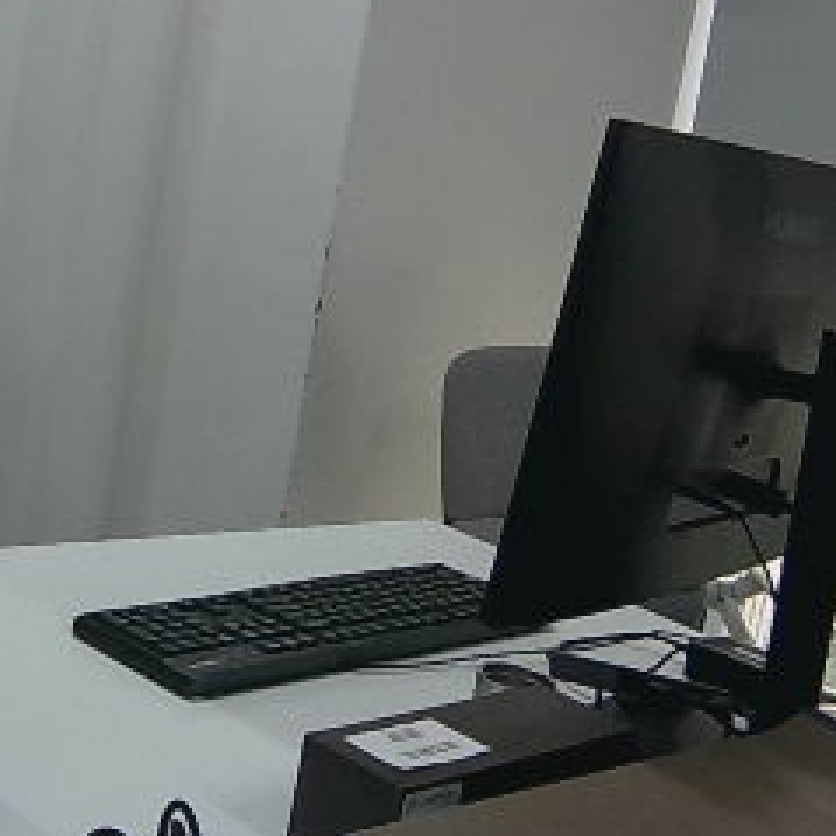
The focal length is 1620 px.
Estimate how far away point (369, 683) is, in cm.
123.9
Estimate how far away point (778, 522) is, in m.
1.254
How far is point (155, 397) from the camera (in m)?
2.607
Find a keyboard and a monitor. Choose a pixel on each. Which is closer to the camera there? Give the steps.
Keyboard: at (285, 631), depth: about 127.0 cm
Monitor: at (711, 369), depth: about 109.4 cm
Depths: 109.4 < 127.0
Closer: monitor
